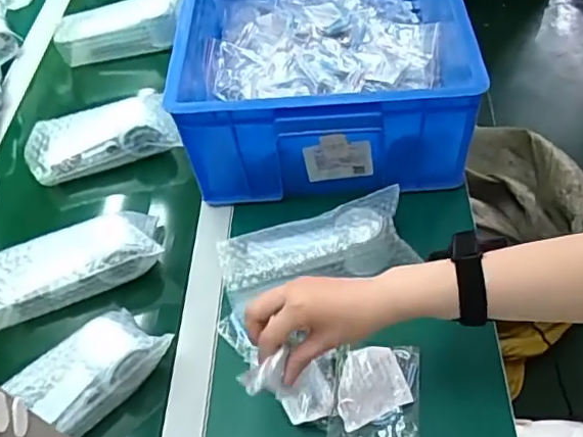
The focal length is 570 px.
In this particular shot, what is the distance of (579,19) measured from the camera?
197.2 cm

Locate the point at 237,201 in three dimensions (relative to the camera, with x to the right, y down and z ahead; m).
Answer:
(-0.065, -0.021, 0.725)

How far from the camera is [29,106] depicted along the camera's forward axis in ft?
3.961

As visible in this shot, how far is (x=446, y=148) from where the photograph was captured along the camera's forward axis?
2.165 ft

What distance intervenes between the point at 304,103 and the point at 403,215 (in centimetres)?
18.6

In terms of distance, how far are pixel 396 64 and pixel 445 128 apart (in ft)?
0.498

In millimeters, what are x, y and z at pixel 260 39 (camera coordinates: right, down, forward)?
(-40, -242, 782)

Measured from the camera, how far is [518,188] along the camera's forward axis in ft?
3.931

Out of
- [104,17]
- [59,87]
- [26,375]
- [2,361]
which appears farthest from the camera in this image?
[59,87]

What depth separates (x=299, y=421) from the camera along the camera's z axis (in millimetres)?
536

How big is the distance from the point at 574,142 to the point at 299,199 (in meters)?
1.277

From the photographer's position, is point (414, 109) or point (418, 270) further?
point (414, 109)

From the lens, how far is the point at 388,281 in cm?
46.5

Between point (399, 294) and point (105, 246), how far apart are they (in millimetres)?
351

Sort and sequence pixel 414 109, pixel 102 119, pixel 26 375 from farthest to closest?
pixel 102 119
pixel 414 109
pixel 26 375

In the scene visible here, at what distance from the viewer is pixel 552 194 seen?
3.684 feet

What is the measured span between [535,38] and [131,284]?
71.81 inches

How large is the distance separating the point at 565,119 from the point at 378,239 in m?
1.363

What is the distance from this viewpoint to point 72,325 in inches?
27.92

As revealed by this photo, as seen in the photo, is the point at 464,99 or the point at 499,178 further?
the point at 499,178

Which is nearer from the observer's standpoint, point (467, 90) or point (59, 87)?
point (467, 90)

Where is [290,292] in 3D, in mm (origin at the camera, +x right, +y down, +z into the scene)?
(0, 59, 451)

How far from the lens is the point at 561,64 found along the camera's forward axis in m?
1.853
